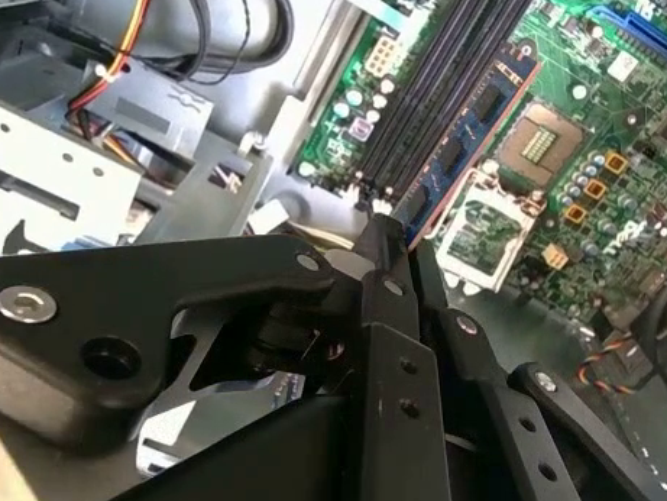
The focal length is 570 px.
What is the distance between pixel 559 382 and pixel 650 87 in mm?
262

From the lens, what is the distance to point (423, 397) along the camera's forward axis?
0.083 m

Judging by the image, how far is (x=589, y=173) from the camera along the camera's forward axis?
0.326 m

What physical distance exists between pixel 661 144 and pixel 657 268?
85mm

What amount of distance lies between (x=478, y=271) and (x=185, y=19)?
22.1cm

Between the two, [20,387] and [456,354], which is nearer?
[20,387]

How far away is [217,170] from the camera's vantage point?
306 mm

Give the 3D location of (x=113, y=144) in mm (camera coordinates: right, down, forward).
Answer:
(-121, -59, 325)

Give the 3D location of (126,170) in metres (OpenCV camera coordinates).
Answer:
(-0.068, -0.026, 0.194)

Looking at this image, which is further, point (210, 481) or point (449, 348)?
point (449, 348)

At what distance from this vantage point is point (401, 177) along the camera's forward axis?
33.6 centimetres

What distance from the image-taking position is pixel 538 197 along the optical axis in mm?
342

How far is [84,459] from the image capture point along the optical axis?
0.221 ft

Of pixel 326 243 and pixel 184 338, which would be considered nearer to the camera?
pixel 184 338

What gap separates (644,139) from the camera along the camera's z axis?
0.322 metres

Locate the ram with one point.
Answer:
(478,118)

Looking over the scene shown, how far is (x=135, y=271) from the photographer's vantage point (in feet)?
0.282

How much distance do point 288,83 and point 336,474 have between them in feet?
0.958
